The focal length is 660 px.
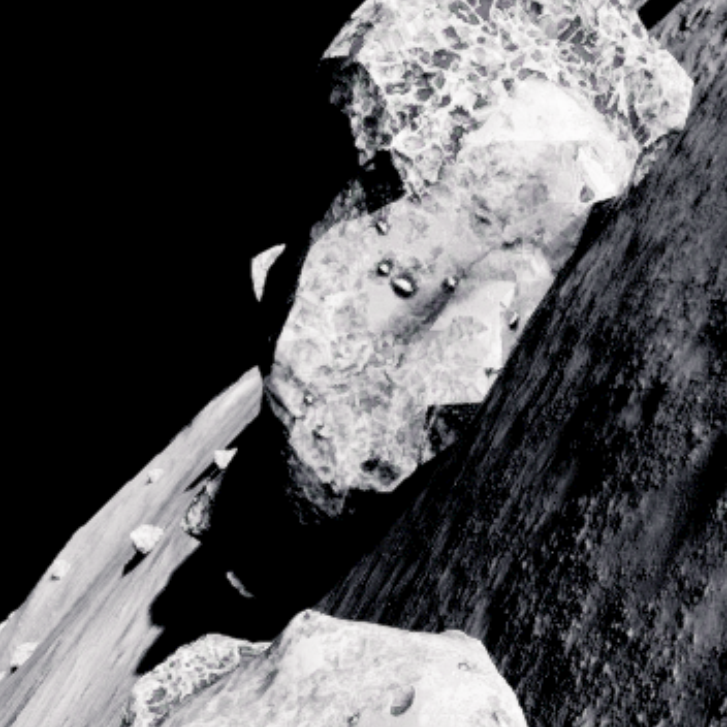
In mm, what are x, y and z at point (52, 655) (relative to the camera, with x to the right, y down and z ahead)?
(-22877, 22000, 49874)

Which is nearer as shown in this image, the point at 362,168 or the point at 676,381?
the point at 676,381

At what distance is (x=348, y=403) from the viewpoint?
615 inches

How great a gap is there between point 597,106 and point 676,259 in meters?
6.21

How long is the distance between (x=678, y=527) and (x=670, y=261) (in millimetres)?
6708

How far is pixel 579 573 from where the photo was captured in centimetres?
631

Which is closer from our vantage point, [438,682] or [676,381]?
[438,682]

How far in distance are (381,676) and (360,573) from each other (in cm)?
1217

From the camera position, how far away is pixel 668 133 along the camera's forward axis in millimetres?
16322

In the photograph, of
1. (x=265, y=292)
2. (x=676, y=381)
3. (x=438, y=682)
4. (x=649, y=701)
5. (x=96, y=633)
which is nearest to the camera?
(x=649, y=701)

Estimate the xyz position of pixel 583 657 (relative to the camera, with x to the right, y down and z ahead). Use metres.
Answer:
(1.89, 2.53, 5.16)

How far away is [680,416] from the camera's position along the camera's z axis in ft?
22.2

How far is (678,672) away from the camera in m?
4.04

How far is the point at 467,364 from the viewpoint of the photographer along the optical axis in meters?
14.4

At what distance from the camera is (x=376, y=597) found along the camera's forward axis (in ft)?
43.8

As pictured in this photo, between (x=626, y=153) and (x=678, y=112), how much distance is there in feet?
6.63

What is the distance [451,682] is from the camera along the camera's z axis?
4665 millimetres

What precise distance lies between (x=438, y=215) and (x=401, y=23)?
3732mm

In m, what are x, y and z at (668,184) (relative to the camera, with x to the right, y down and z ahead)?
(6.60, -3.77, 14.27)

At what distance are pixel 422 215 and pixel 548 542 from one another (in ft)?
29.5

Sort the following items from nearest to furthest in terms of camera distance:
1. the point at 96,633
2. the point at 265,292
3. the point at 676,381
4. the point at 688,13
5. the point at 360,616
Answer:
the point at 676,381 < the point at 360,616 < the point at 265,292 < the point at 688,13 < the point at 96,633

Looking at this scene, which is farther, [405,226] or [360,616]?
[405,226]

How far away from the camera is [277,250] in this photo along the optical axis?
37.3m
